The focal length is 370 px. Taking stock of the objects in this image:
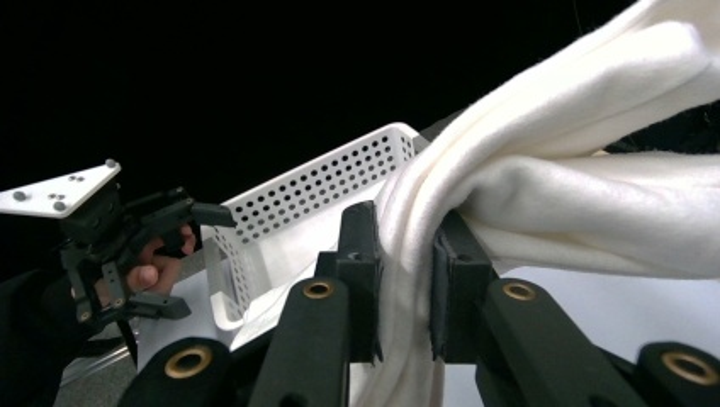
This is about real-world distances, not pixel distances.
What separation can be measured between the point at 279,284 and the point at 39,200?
23.0 centimetres

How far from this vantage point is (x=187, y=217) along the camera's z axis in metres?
0.358

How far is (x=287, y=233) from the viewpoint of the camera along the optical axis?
474 mm

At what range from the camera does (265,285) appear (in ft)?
1.389

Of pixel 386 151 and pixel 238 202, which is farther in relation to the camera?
pixel 386 151

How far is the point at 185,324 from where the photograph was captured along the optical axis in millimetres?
412

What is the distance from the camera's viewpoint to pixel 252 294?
1.324ft

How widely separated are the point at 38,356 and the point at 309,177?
0.305m

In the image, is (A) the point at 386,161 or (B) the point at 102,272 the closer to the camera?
(B) the point at 102,272

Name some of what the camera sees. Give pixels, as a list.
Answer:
- cloth (586, 153)

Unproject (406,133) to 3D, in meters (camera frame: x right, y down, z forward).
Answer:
(0.057, -0.085, 0.445)

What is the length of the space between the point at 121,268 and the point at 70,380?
1.388 meters

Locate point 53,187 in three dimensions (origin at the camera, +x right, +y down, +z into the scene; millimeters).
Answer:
(-236, -12, 283)

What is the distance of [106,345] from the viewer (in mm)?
1313

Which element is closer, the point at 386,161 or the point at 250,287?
the point at 250,287

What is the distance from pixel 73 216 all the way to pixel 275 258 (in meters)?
0.213

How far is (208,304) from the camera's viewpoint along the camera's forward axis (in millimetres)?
425

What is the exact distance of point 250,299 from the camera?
394mm
